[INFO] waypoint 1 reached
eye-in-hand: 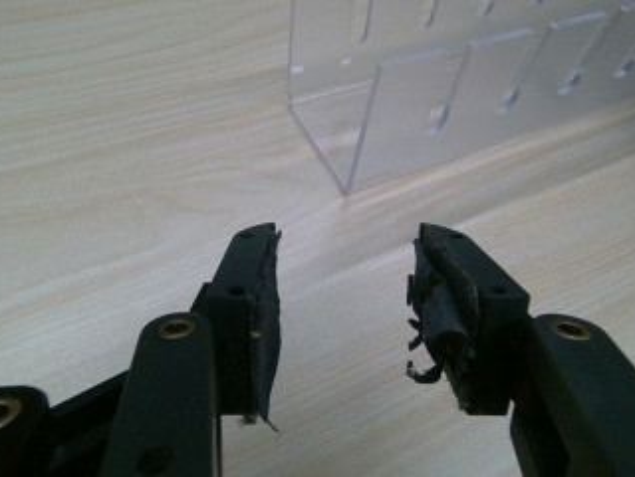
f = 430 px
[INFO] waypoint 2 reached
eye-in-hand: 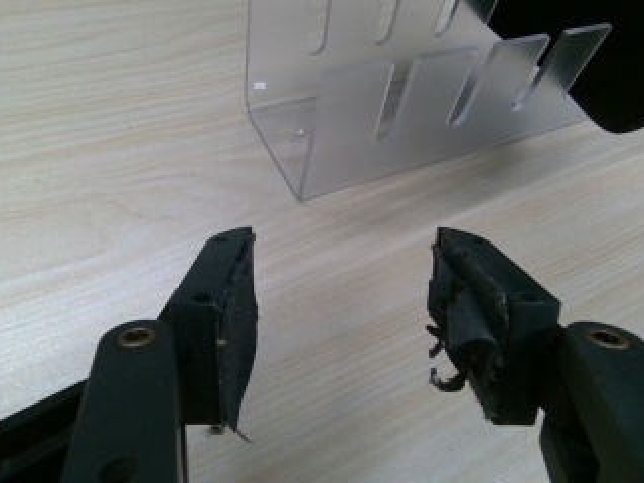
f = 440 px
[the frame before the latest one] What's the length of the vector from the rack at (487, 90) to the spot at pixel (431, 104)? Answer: 1.1 inches
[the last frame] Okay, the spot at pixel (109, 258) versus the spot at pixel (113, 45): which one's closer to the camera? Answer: The spot at pixel (109, 258)
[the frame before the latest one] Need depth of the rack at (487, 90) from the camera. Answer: 6.8 inches
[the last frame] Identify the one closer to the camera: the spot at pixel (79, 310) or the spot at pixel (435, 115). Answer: The spot at pixel (79, 310)
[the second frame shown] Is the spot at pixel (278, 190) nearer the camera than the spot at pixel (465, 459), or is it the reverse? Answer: The spot at pixel (465, 459)
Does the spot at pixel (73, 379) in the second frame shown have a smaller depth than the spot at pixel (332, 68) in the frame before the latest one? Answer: Yes
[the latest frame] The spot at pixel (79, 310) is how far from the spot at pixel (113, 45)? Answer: 6.3 inches
